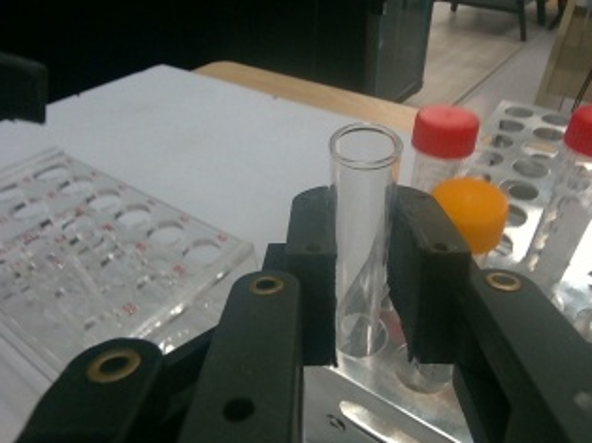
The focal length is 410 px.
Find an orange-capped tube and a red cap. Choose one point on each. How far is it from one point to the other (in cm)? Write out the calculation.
Orange-capped tube: pixel (472, 200), depth ≈ 10.7 cm
Red cap: pixel (447, 123), depth ≈ 13.1 cm
Offset in the image plane ≈ 2.6 cm
Depth offset = 13.1 - 10.7 = 2.4 cm
Straight-line distance = √(offset in the image plane² + depth offset²) = √(2.6² + 2.4²) = 3.5 cm
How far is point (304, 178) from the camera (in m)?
0.348
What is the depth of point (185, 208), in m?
0.316
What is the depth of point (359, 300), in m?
0.094
